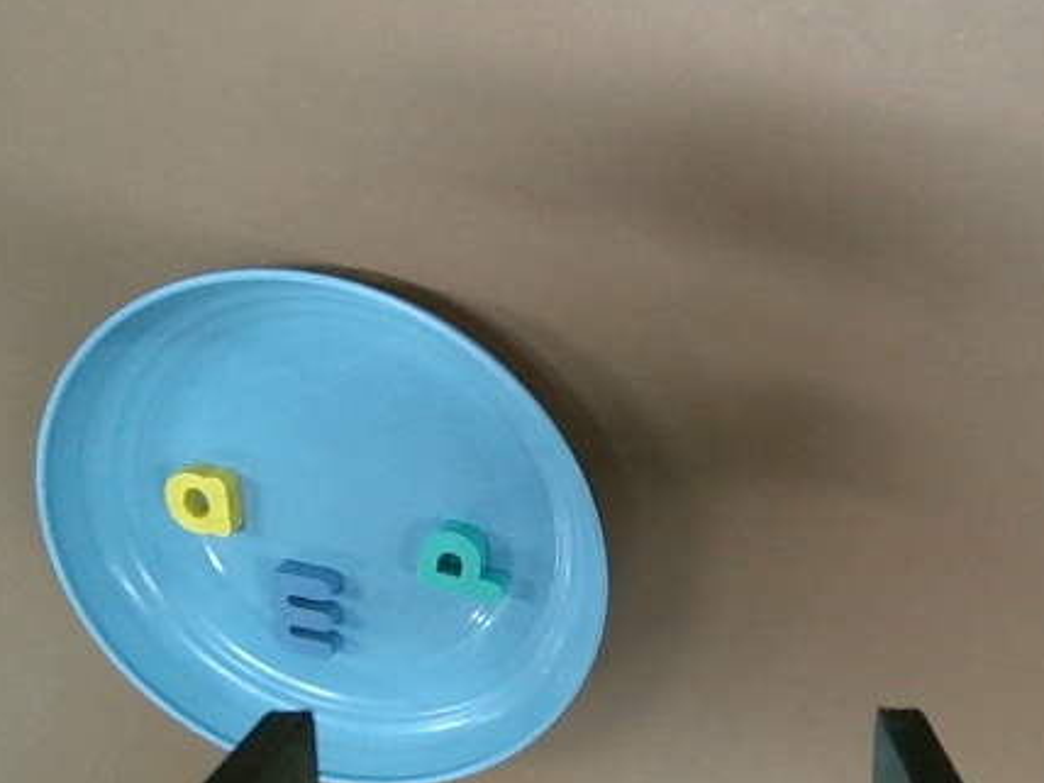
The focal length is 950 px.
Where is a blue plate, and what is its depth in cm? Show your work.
Location: (403, 586)
Endpoints: (42, 429), (603, 621)
Apparent size = √((603 − 42)² + (621 − 429)²) = 593 px
Real size ≈ 19.4 cm
Distance = focal length × real size / apparent size = 950 × 19.4 / 593 = 31.1 cm
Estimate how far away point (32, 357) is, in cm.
32.7
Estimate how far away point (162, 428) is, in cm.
32.4
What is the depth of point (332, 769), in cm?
34.7
